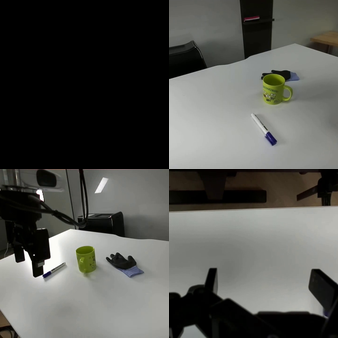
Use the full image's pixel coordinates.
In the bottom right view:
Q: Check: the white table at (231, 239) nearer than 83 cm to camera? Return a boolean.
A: true
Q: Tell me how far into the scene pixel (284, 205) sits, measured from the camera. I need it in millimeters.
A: 1138 mm
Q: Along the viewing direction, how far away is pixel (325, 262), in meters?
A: 0.388 m
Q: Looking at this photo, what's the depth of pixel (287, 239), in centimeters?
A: 36.4 cm
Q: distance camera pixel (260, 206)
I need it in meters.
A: 1.103 m
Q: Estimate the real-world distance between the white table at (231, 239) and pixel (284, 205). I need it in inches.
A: 34.6 in
